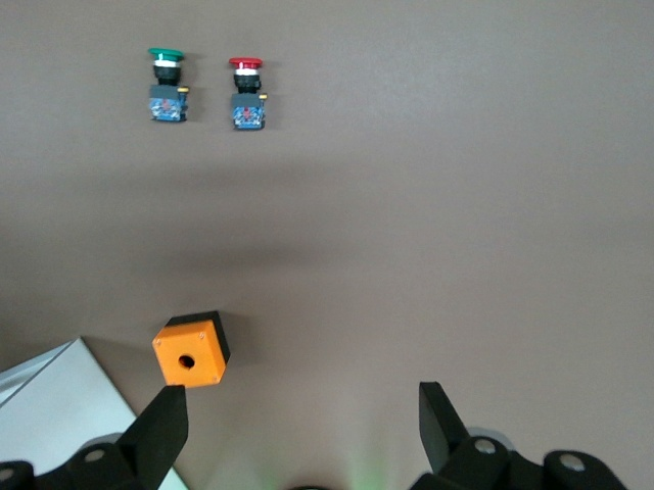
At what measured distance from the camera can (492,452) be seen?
0.101 meters

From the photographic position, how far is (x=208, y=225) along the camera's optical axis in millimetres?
528

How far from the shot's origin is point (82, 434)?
511mm

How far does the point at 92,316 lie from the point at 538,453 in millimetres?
733

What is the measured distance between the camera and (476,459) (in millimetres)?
99

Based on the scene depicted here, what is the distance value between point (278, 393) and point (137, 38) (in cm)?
51.7

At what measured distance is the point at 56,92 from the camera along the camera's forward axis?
0.477 m

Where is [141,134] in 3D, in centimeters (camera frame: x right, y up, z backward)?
(-23.5, 14.1, -49.3)

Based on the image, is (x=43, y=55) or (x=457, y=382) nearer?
(x=43, y=55)

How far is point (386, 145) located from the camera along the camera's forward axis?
1.628 ft

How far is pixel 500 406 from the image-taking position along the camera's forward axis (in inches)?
24.31

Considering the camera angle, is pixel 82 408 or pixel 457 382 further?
pixel 457 382

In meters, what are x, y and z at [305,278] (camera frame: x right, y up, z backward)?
(-0.034, -0.044, -0.551)

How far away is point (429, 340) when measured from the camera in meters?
0.581

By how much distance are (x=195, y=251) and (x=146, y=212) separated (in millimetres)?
81

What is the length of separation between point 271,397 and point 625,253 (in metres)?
0.551

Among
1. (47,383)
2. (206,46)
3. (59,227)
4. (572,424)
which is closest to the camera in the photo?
(206,46)

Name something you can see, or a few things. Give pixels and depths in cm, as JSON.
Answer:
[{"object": "red button", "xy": [245, 91], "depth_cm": 45.6}]
